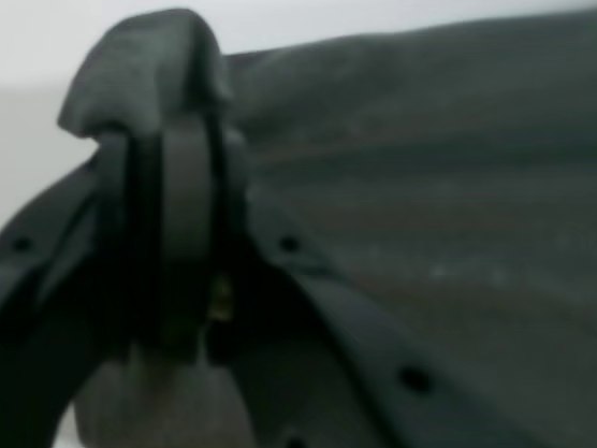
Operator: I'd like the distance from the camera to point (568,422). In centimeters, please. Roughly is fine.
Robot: 16 centimeters.
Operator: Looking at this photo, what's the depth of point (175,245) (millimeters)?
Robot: 90 millimeters.
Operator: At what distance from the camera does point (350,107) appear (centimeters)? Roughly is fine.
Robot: 15 centimeters.
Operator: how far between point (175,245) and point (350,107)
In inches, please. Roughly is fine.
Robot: 3 inches.
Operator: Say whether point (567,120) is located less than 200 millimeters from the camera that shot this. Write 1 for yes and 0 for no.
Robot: 1
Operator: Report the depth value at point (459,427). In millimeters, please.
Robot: 62 millimeters.
